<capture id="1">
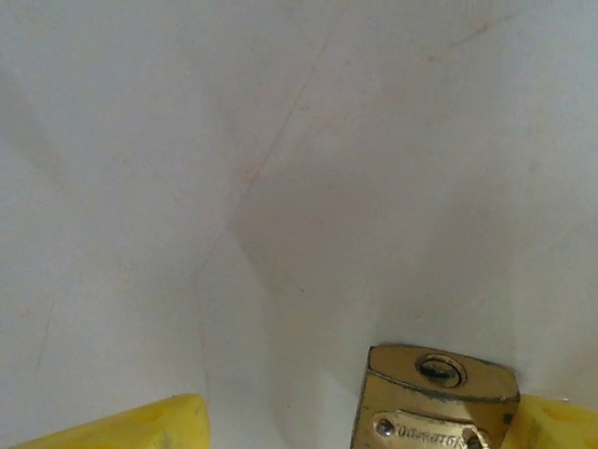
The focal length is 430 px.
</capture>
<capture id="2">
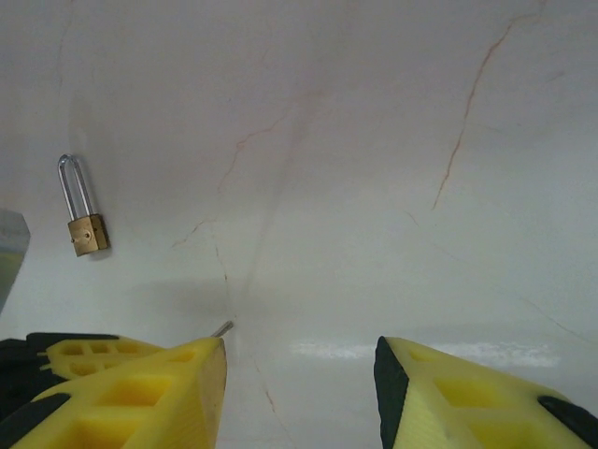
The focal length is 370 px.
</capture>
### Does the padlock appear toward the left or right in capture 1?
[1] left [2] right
[2] right

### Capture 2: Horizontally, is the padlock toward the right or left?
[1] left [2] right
[1] left

